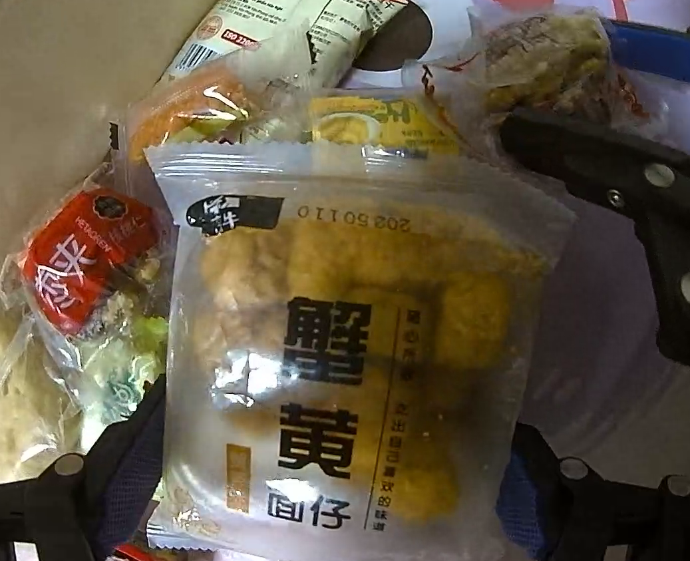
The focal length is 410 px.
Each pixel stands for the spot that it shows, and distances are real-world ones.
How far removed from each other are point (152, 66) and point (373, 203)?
0.104m

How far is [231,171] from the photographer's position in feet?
0.280

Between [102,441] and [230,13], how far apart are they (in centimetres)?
13.6

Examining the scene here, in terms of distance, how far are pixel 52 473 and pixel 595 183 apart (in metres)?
0.130

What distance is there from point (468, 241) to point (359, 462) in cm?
4.9

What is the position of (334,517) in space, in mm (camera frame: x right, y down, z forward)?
(-2, 50, 77)

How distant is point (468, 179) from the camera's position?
0.083 meters

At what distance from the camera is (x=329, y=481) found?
0.077 meters

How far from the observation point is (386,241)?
0.078 metres

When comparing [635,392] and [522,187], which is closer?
[522,187]

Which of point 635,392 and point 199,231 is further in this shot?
point 635,392

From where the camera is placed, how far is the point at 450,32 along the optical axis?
0.124 meters

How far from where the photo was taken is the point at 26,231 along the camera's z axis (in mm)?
110

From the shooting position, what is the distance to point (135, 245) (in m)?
0.106

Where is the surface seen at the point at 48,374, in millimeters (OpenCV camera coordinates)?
(-91, 30, 100)

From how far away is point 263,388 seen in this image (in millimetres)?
78

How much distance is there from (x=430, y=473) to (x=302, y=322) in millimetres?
41

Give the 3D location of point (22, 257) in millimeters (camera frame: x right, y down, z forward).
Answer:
(-93, -7, 92)

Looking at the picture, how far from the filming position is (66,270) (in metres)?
0.092

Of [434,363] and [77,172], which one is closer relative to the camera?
[434,363]

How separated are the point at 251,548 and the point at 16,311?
0.328ft
